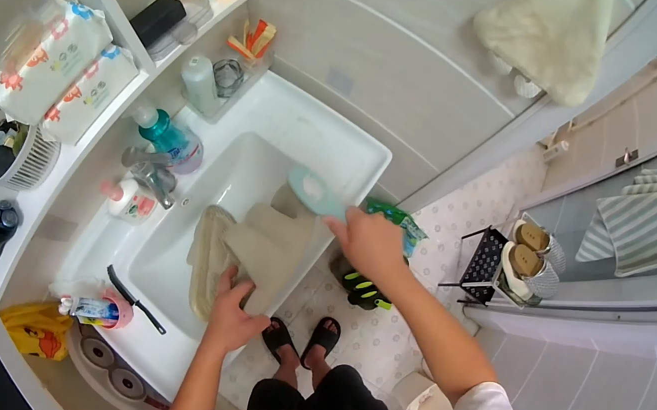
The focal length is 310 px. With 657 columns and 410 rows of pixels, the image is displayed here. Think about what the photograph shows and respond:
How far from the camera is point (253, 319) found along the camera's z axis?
450 millimetres

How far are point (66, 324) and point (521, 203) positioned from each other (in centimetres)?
233.6

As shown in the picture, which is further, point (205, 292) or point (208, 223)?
point (208, 223)

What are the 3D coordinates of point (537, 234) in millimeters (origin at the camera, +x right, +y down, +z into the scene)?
(760, 97, 923)

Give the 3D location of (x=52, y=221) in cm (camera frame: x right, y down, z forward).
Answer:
(-58.8, 3.1, 46.8)

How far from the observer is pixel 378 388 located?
4.553 feet

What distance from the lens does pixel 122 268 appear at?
639mm

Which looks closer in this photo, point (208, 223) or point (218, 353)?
point (218, 353)

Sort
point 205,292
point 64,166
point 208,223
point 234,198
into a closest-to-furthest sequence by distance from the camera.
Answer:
point 64,166 < point 205,292 < point 208,223 < point 234,198

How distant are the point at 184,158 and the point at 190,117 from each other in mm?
116

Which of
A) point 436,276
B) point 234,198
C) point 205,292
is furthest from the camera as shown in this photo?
point 436,276

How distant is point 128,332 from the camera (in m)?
0.582

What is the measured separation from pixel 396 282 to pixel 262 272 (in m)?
0.205

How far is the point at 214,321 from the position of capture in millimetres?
438

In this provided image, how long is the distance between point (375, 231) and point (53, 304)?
80.0cm

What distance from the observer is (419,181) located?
0.826m

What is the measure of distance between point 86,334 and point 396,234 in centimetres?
85.8

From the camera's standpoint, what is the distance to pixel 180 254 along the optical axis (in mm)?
752

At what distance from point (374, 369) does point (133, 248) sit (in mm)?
1274

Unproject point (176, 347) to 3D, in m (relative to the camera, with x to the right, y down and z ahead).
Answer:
(-0.346, 0.338, 0.603)

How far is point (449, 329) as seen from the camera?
0.388 m

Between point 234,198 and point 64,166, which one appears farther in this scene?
point 234,198

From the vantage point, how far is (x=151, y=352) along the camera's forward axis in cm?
58.1
